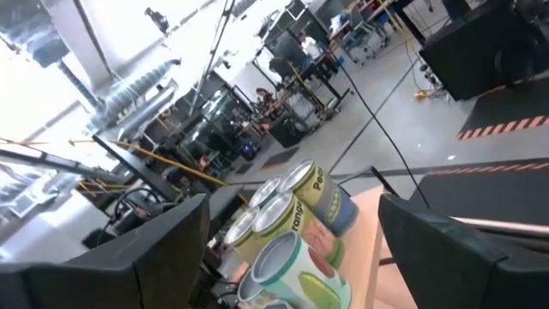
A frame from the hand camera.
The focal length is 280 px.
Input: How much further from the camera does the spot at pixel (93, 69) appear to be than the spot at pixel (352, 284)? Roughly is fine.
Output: 3.2 m
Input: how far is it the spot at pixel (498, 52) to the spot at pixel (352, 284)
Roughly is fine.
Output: 2.2 m
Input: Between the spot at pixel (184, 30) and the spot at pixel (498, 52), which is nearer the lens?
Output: the spot at pixel (498, 52)
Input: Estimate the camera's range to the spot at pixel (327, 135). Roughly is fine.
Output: 4.1 m
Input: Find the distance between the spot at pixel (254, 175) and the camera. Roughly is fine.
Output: 4.9 m
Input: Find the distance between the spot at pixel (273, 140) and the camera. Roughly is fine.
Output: 5.4 m
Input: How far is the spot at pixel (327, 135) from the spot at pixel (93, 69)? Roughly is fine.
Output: 3.3 m
